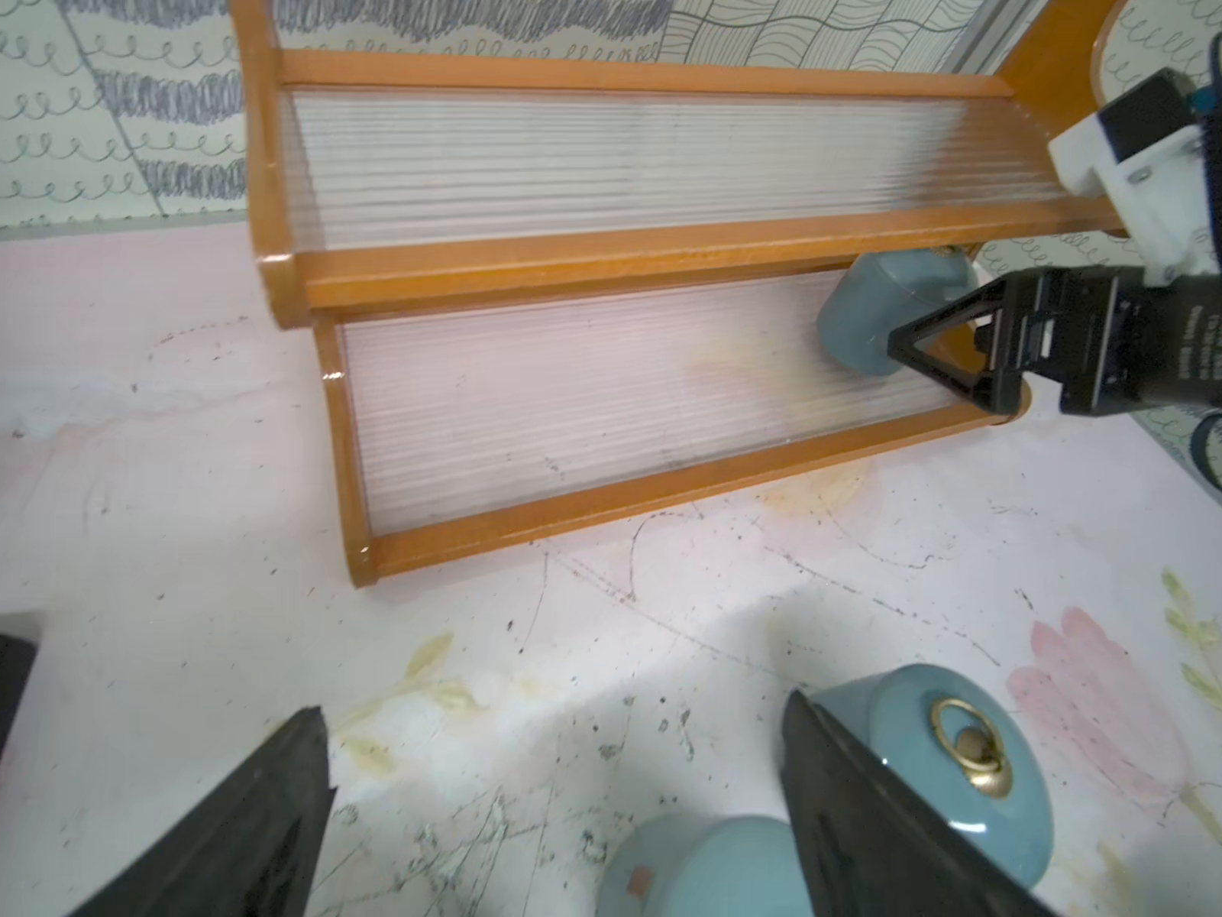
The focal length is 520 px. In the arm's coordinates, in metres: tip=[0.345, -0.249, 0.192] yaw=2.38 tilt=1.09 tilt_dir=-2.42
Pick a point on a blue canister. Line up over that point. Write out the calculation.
Blue canister: pixel (922, 717)
Spot straight below the gripper: (499, 797)
Offset right in the image ≈ 0.159 m
Offset up in the image ≈ 0.020 m
Image right, in the arm's axes = (cos(yaw), sin(yaw)) = (cos(2.38), sin(2.38)) = (-0.724, 0.690)
Image up, in the arm's axes = (-sin(yaw), cos(yaw)) = (-0.690, -0.724)
Move = offset right × image right + offset up × image up = 0.159 × (-0.724, 0.690) + 0.020 × (-0.690, -0.724) = (-0.129, 0.095) m
Target = tip + move = (0.345, -0.249) + (-0.129, 0.095) = (0.216, -0.154) m
Distance to move = √((-0.129)² + 0.095²) = 0.160 m
Already lined up (within 0.02 m)? 0.160 ≥ 0.02, so no
